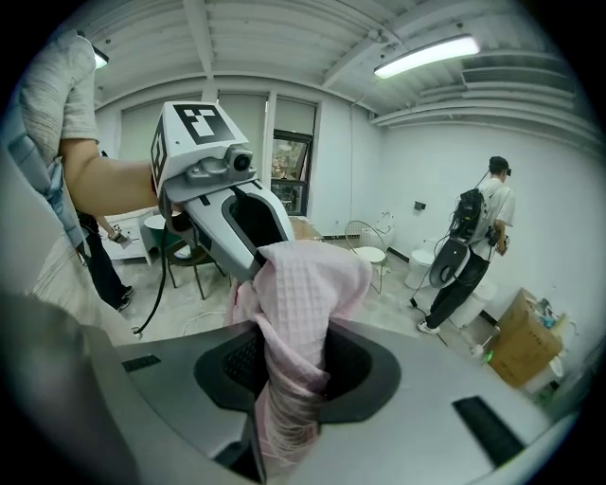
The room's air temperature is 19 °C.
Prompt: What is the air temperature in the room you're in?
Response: The air temperature in the room is 19 °C.

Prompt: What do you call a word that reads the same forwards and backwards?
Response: A palindrome

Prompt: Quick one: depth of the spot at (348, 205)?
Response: Estimated at 2.79 m.

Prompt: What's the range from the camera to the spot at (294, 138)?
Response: Its depth is about 2.18 m.

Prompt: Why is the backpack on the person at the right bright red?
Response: It isn't red; the backpack that person is wearing is black.

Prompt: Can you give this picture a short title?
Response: Two grippers and a twisted towel

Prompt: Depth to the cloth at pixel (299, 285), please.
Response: Roughly 0.07 m from the viewpoint.

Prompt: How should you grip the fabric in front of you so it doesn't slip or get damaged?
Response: Pinch a gathered fold firmly between the jaws and move it slowly so it doesn't snag or get pulled out of shape.

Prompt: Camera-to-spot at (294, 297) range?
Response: Close to 0.07 m.

